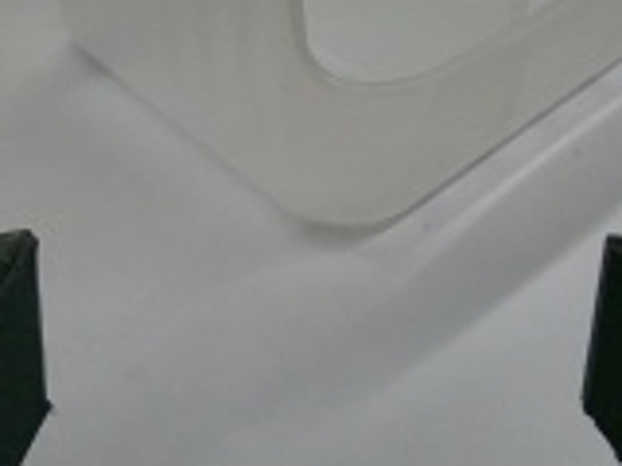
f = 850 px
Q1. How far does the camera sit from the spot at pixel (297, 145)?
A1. Approximately 7 in.

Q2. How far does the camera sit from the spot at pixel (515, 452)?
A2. Approximately 7 in.

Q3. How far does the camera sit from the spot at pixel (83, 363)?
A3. Approximately 7 in.

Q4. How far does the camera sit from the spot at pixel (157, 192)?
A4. Approximately 9 in.

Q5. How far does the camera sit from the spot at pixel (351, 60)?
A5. Approximately 10 in.

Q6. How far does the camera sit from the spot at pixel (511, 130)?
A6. Approximately 9 in.

